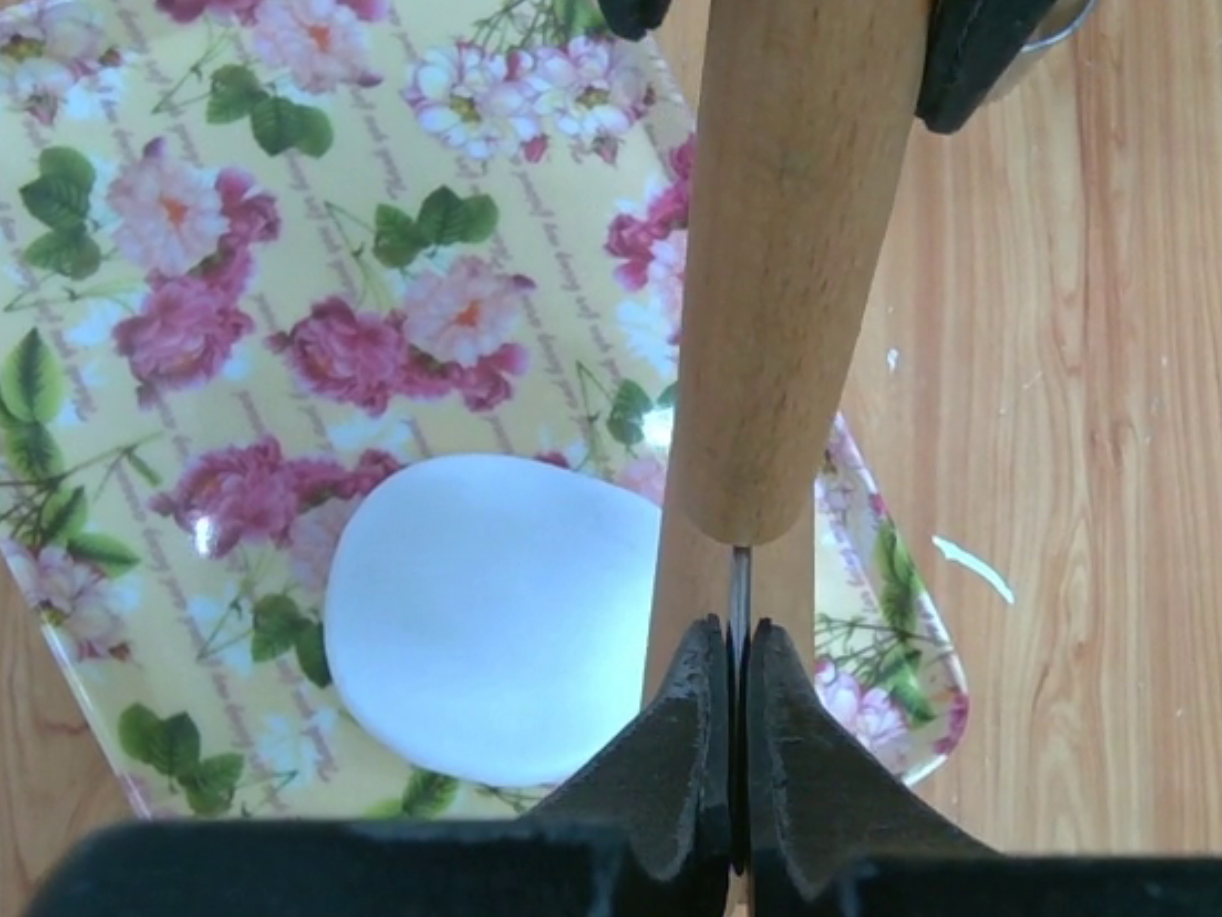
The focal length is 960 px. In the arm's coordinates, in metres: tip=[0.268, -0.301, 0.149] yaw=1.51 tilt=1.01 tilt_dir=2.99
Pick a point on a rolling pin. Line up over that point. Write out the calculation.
Rolling pin: pixel (813, 52)
Where the gripper would land: (674, 642)
Gap right in the image ≈ -0.004 m
Gap up in the image ≈ 0.056 m
Image right, in the arm's axes = (cos(yaw), sin(yaw)) = (cos(1.51), sin(1.51)) = (0.061, 0.998)
Image up, in the arm's axes = (-sin(yaw), cos(yaw)) = (-0.998, 0.061)
Move = gap right × image right + gap up × image up = -0.004 × (0.061, 0.998) + 0.056 × (-0.998, 0.061) = (-0.056, -0.001) m
Goal = tip + move = (0.268, -0.301) + (-0.056, -0.001) = (0.212, -0.302) m
Length of the move = √((-0.056)² + (-0.001)²) = 0.056 m
Lined up already (within 0.02 m)? 0.056 ≥ 0.02, so no
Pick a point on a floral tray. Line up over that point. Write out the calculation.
Floral tray: pixel (266, 229)
Where the gripper would land: (674, 642)
Gap right in the image ≈ -0.116 m
Gap up in the image ≈ 0.111 m
Image right, in the arm's axes = (cos(yaw), sin(yaw)) = (cos(1.51), sin(1.51)) = (0.061, 0.998)
Image up, in the arm's axes = (-sin(yaw), cos(yaw)) = (-0.998, 0.061)
Move = gap right × image right + gap up × image up = -0.116 × (0.061, 0.998) + 0.111 × (-0.998, 0.061) = (-0.118, -0.109) m
Goal = tip + move = (0.268, -0.301) + (-0.118, -0.109) = (0.150, -0.410) m
Length of the move = √((-0.118)² + (-0.109)²) = 0.161 m
Lined up already (within 0.02 m)? 0.161 ≥ 0.02, so no
